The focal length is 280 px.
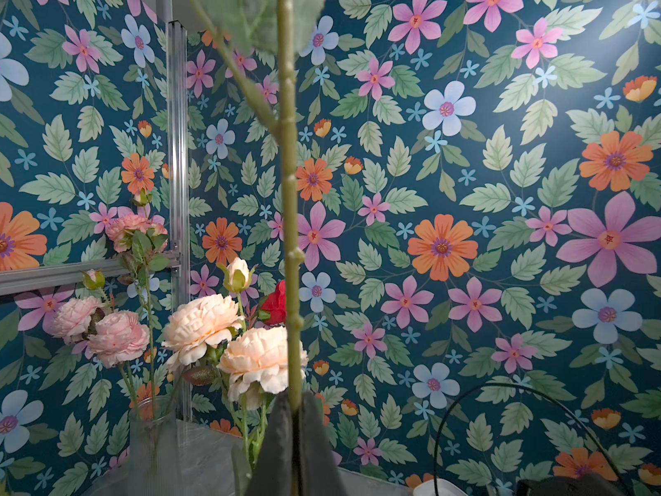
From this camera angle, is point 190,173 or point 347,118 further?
point 190,173

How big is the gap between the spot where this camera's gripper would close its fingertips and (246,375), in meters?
0.138

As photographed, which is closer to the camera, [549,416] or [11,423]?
[11,423]

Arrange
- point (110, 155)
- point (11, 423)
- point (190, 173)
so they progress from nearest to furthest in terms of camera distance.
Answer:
point (11, 423) < point (110, 155) < point (190, 173)

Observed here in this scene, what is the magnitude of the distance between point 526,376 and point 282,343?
536mm

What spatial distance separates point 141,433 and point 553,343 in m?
0.712

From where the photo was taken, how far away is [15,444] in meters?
0.379

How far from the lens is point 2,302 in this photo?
0.361 m

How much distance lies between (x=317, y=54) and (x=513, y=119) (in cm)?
39.5

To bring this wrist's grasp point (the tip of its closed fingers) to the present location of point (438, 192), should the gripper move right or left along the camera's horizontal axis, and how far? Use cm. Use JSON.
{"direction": "right", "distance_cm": 21.6}

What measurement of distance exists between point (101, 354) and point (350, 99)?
0.603 meters

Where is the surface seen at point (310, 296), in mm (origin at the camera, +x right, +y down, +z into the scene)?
(-50, 105, 640)

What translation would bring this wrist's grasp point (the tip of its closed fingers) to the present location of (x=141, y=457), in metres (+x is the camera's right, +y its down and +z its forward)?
(-0.286, 0.257, 0.305)

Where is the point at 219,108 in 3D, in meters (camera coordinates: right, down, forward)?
(-0.278, -0.323, 0.660)

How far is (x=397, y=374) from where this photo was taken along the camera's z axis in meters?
0.610

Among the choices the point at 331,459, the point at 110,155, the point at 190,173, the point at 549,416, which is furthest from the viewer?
the point at 190,173

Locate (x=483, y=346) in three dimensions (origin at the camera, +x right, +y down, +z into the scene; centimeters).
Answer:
(28.9, 17.8, 56.8)

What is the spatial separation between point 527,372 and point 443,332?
15.1 cm

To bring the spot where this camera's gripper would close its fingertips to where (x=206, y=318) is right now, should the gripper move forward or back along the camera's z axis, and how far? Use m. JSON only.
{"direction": "forward", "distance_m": 0.135}

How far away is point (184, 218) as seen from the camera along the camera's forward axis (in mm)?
687

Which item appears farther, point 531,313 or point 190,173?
point 190,173

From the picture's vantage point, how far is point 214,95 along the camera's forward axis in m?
0.662

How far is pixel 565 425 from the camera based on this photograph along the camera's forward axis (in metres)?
0.547

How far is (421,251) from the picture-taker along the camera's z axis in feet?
1.902

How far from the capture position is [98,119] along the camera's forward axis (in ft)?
1.606

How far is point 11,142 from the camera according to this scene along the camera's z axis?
363mm

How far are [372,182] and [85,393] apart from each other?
69.4cm
